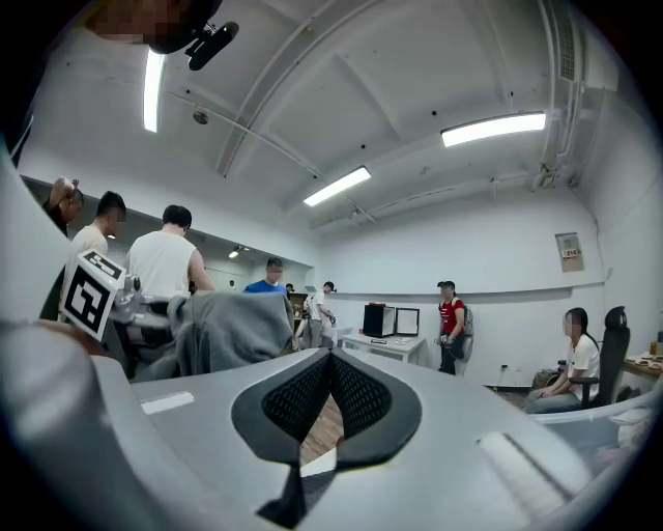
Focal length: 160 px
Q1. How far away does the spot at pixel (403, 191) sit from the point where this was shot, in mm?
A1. about 2420 millimetres

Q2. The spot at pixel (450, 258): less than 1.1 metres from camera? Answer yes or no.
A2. no

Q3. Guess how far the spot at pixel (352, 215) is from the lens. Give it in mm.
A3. about 2884 millimetres

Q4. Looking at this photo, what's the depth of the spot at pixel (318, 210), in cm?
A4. about 359.5 centimetres

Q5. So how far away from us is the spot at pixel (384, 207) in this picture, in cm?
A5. about 270.5 centimetres

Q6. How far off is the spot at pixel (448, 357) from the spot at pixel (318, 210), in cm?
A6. about 380.7 centimetres

